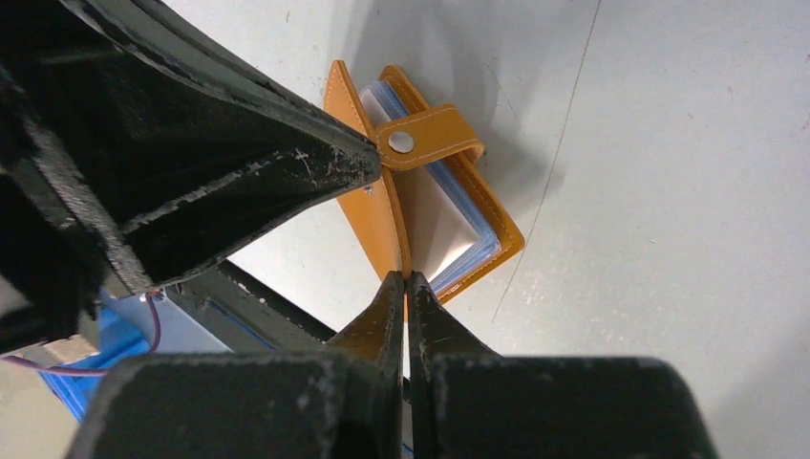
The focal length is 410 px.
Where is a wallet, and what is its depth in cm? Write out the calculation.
Pixel: (434, 227)
Edges: (366, 87), (468, 284)
Size in the image = √((468 - 366)² + (284 - 87)²) = 222 px
Actual size ≈ 9.7 cm
Distance from the camera = focal length × actual size / size in the image = 410 × 9.7 / 222 = 17.9 cm
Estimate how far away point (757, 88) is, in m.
0.123
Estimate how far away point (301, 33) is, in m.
0.212
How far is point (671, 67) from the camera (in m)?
0.133
